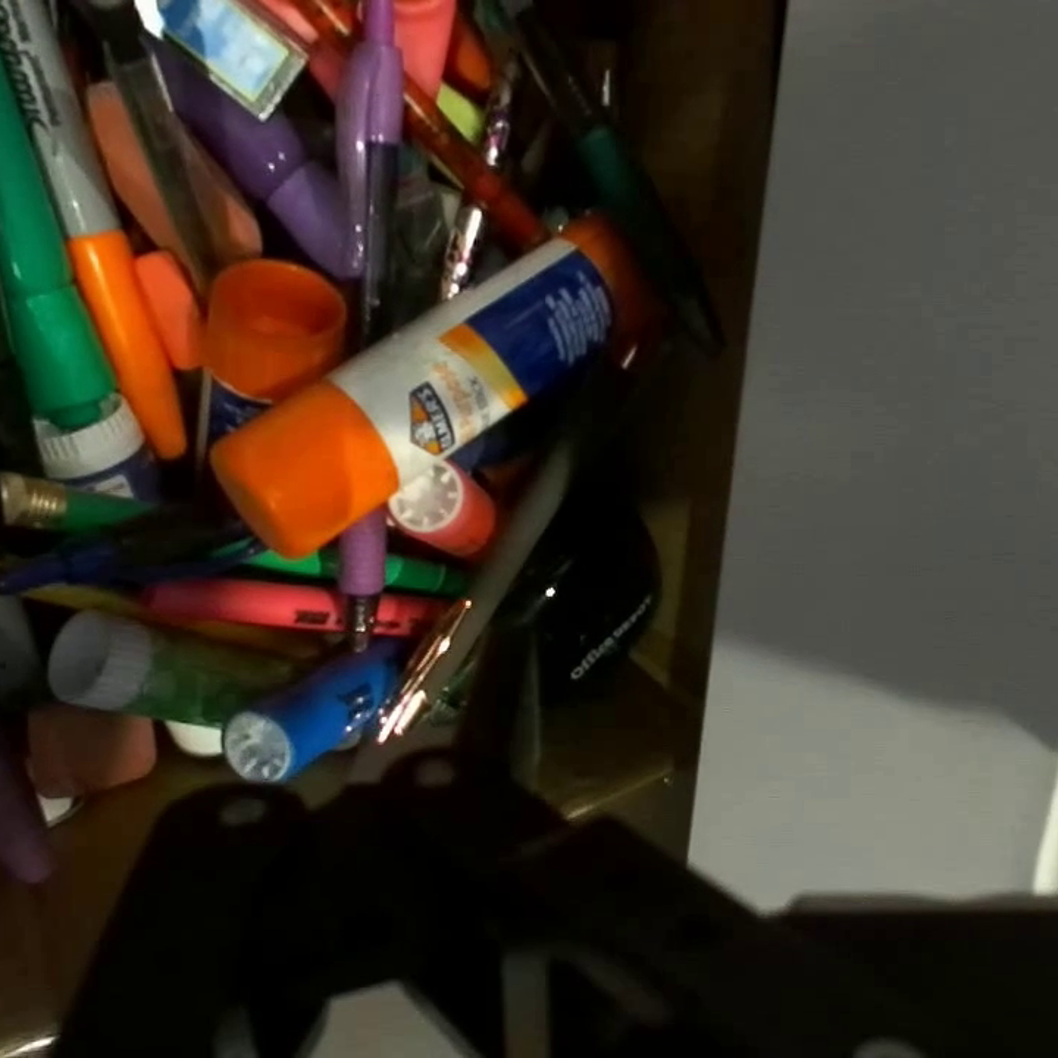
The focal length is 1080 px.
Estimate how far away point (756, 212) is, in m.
0.223
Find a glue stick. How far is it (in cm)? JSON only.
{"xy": [363, 431], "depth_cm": 20.7}
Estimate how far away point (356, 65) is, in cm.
21.4
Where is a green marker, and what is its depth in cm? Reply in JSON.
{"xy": [50, 328], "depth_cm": 21.8}
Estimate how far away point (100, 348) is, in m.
0.230
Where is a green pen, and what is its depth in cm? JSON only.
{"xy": [58, 509], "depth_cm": 21.4}
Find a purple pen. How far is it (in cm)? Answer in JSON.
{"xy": [371, 105], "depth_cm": 21.6}
